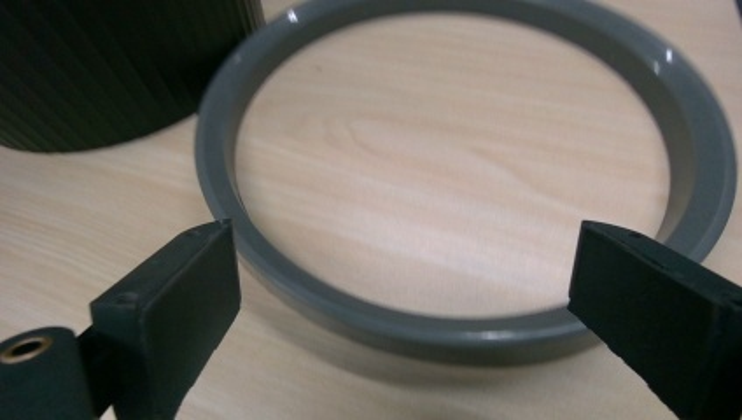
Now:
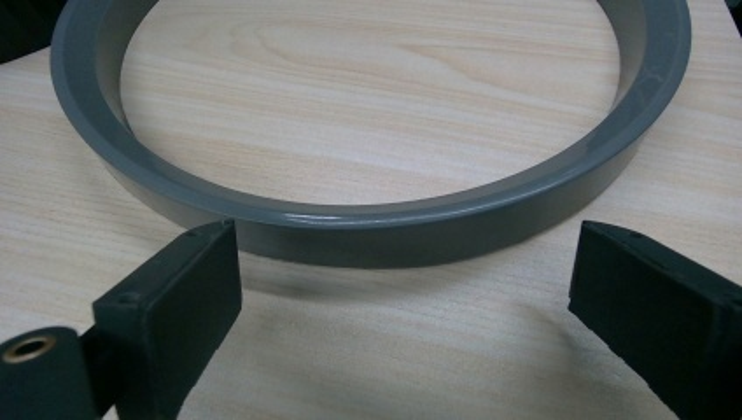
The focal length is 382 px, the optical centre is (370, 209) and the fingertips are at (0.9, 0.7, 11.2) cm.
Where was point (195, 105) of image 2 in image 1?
[296, 194]
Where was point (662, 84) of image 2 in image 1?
[715, 213]
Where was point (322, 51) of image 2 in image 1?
[404, 149]
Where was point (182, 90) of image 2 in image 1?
[285, 177]
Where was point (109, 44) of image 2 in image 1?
[232, 123]
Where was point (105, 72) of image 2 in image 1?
[227, 150]
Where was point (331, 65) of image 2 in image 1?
[411, 164]
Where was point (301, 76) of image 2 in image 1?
[385, 172]
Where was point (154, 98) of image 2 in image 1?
[262, 183]
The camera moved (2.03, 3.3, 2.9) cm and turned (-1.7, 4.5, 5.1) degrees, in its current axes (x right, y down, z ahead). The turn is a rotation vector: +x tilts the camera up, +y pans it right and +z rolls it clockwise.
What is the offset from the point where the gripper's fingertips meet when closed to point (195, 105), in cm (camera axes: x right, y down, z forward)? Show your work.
In image 1: (296, 194)
Lens distortion: small
With the camera's turn undone = (296, 194) rotated by (1.7, -4.5, -5.1) degrees = (263, 190)
Disparity in y = 190 - 105 = 85 px
Pixels from centre = 190 - 209 = -19 px
Depth = (focal length · move down - pixels from centre · move ahead) / disparity = (382 · 3.3 - (-19) · 2.9) / 85 = (1260.6 - (-55.1)) / 85 = 1315.7 / 85 = 15.5 cm
Right of the camera = (x - centre x) · depth / focal length = (195 - 370) · 15.5 / 382 = -7.1 cm
Down from the camera = (y - centre y) · depth / focal length = (105 - 209) · 15.5 / 382 = -4.2 cm
Offset = (right, down, depth) - fingertips = (-7.1, -4.2, 15.5) - (0.9, 0.7, 11.2) = (-8.0, -4.9, 4.3) cm
Between the fingers? no
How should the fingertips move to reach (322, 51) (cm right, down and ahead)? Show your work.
In image 1: (404, 149)
Lens distortion: small
With the camera's turn undone = (404, 149) rotated by (1.7, -4.5, -5.1) degrees = (368, 136)
Disparity in y = 136 - 51 = 85 px
Pixels from centre = 136 - 209 = -73 px
Depth = (focal length · move down - pixels from centre · move ahead) / disparity = (382 · 3.3 - (-73) · 2.9) / 85 = (1260.6 - (-211.7)) / 85 = 1472.3 / 85 = 17.3 cm
Right of the camera = (x - centre x) · depth / focal length = (322 - 370) · 17.3 / 382 = -2.2 cm
Down from the camera = (y - centre y) · depth / focal length = (51 - 209) · 17.3 / 382 = -7.2 cm
Offset = (right, down, depth) - fingertips = (-2.2, -7.2, 17.3) - (0.9, 0.7, 11.2) = (-3.1, -7.9, 6.1) cm
Between the fingers? no
